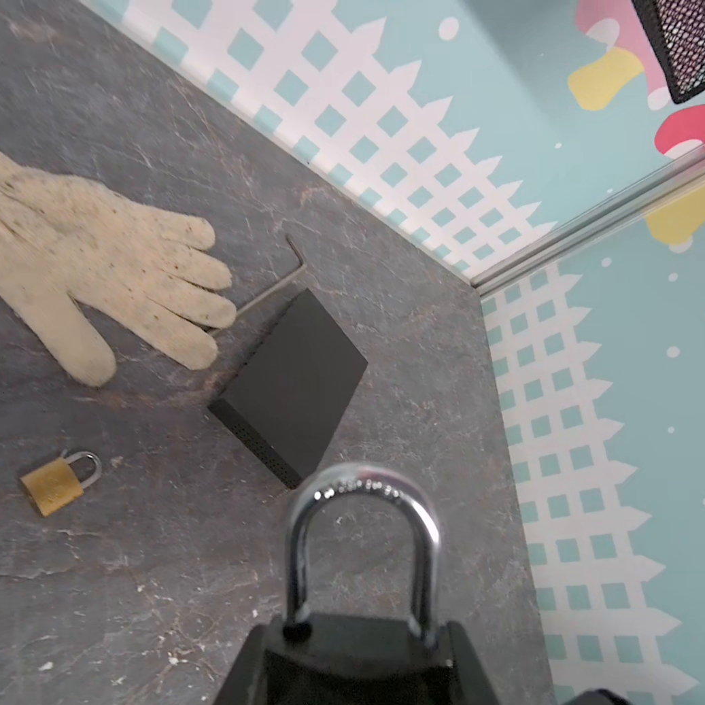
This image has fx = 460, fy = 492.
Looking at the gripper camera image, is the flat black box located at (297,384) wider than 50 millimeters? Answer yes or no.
yes
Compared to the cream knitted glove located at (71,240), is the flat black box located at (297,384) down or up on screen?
down
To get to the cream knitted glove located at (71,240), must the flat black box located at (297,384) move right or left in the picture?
left
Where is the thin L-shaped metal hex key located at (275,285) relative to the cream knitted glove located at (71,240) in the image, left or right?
right
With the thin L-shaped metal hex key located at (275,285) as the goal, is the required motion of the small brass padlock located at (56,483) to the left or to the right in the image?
right
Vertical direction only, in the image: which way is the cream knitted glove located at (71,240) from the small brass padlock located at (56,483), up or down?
up
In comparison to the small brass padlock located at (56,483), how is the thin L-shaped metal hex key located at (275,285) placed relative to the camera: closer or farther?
farther
